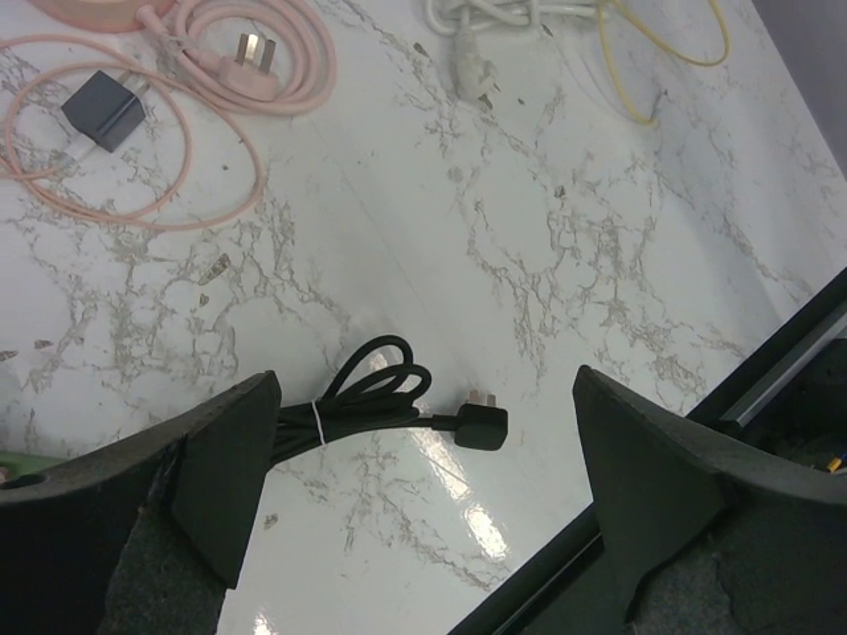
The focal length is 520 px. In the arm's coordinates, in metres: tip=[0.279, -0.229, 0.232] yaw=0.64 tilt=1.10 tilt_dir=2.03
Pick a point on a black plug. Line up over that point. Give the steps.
Black plug: pixel (103, 109)
Going straight down, the gripper lands at: (333, 403)
Error right in the image ≈ -0.142 m
Error up in the image ≈ 0.172 m
Image right, in the arm's axes = (cos(yaw), sin(yaw)) = (cos(0.64), sin(0.64)) = (0.802, 0.597)
Image up, in the arm's axes = (-sin(yaw), cos(yaw)) = (-0.597, 0.802)
Move = error right × image right + error up × image up = -0.142 × (0.802, 0.597) + 0.172 × (-0.597, 0.802) = (-0.217, 0.053) m
Goal = tip + move = (0.279, -0.229) + (-0.217, 0.053) = (0.062, -0.176) m
Length of the move = √((-0.217)² + 0.053²) = 0.223 m
Lined up already (within 0.02 m)? 0.223 ≥ 0.02, so no
